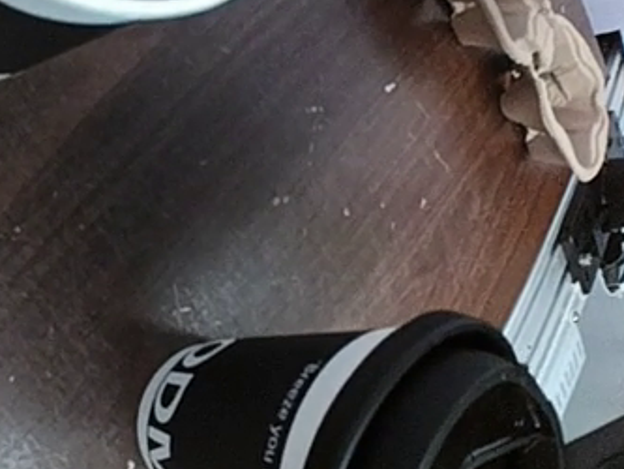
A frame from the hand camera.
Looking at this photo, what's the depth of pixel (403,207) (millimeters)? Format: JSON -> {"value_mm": 327}
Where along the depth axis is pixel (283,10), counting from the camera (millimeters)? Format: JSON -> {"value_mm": 273}
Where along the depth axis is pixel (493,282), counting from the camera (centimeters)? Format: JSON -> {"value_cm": 39.7}
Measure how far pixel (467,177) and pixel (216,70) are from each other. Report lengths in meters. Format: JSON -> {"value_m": 0.191}
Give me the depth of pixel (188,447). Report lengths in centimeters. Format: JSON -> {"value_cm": 17.9}
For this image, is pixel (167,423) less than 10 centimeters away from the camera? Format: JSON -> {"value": false}
